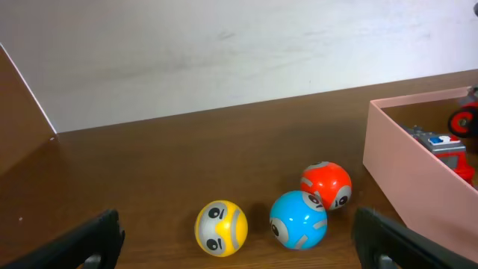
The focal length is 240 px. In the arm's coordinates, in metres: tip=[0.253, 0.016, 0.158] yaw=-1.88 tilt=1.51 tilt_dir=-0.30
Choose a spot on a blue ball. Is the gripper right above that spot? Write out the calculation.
Blue ball: pixel (297, 220)
Where the gripper would land: below the image
Gap right in the image ≈ 0.038 m
Gap up in the image ≈ 0.095 m
Image right, in the arm's axes = (cos(yaw), sin(yaw)) = (cos(-1.88), sin(-1.88)) = (-0.304, -0.953)
Image up, in the arm's axes = (-sin(yaw), cos(yaw)) = (0.953, -0.304)
Move = gap right × image right + gap up × image up = 0.038 × (-0.304, -0.953) + 0.095 × (0.953, -0.304) = (0.079, -0.065) m
Target = tip + move = (0.253, 0.016) + (0.079, -0.065) = (0.332, -0.049) m
Distance to move = √(0.079² + (-0.065)²) = 0.102 m
Lined up (within 0.02 m)? 0.102 ≥ 0.02, so no
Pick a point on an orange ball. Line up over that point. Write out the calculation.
Orange ball: pixel (326, 182)
Where the gripper would land: below the image
Gap right in the image ≈ 0.080 m
Gap up in the image ≈ 0.144 m
Image right, in the arm's axes = (cos(yaw), sin(yaw)) = (cos(-1.88), sin(-1.88)) = (-0.304, -0.953)
Image up, in the arm's axes = (-sin(yaw), cos(yaw)) = (0.953, -0.304)
Move = gap right × image right + gap up × image up = 0.080 × (-0.304, -0.953) + 0.144 × (0.953, -0.304) = (0.113, -0.120) m
Target = tip + move = (0.253, 0.016) + (0.113, -0.120) = (0.366, -0.104) m
Distance to move = √(0.113² + (-0.120)²) = 0.165 m
Lined up to begin with (within 0.02 m)? 0.165 ≥ 0.02, so no
